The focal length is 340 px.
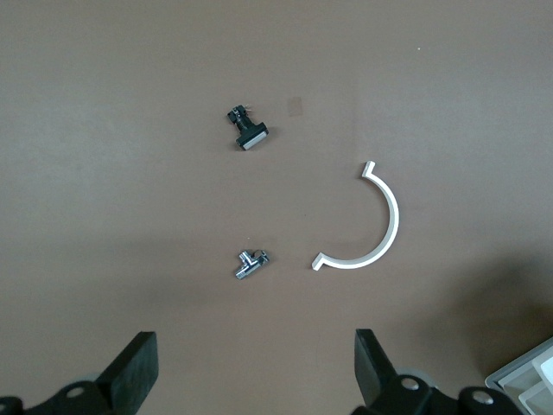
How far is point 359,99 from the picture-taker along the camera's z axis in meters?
0.529

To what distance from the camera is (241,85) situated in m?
0.525

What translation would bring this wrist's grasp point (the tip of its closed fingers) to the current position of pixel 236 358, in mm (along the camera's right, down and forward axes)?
(-63, 190, 409)

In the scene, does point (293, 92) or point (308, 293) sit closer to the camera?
point (293, 92)

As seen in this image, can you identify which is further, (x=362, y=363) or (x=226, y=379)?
(x=226, y=379)

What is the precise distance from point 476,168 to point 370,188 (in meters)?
0.177

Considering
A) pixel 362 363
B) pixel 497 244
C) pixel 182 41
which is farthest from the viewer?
pixel 497 244

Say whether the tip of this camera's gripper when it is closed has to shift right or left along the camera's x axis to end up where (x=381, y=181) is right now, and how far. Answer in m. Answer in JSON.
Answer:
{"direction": "right", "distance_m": 0.172}

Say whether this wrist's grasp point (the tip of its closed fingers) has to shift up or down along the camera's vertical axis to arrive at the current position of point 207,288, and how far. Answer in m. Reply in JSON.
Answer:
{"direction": "down", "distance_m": 0.066}

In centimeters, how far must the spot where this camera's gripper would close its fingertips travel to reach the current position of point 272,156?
40.2

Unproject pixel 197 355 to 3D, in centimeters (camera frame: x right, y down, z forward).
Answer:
(-14.0, 24.8, 57.2)

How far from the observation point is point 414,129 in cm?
53.4

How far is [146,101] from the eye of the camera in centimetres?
52.7

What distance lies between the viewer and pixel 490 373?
0.581 meters

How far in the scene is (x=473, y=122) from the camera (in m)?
0.534

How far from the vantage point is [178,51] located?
0.519 m

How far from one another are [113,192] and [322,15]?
1.424 ft

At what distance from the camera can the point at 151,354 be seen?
0.147m

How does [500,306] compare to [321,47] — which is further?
[500,306]

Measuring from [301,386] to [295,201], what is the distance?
323mm

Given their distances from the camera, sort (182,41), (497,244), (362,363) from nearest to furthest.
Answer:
(362,363), (182,41), (497,244)

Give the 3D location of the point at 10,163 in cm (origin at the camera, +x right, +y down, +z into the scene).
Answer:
(-43.3, -7.7, 53.6)

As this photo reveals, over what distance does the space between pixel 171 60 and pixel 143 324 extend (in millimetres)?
435

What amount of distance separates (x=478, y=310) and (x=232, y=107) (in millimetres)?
533

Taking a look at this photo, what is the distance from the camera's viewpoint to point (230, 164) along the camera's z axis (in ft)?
1.765

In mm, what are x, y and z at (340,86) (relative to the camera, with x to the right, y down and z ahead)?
(96, -197, 526)

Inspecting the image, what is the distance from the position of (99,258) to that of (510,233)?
26.96 inches
